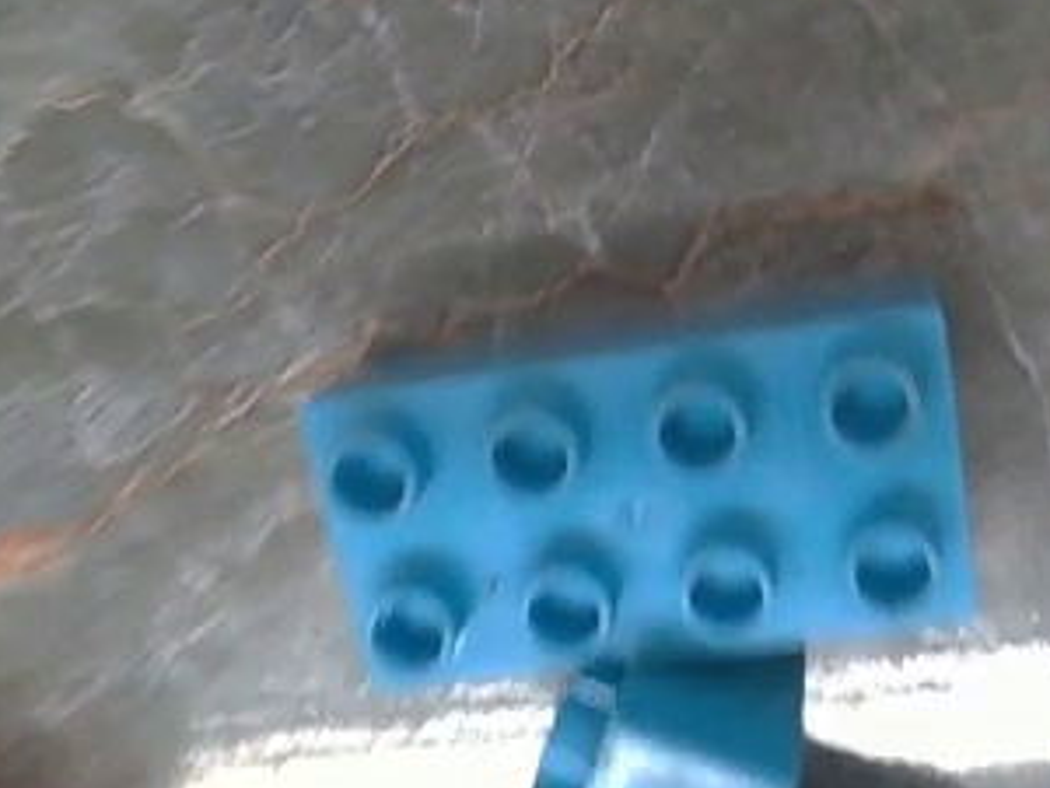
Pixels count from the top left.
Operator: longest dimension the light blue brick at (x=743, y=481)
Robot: 2.5in.
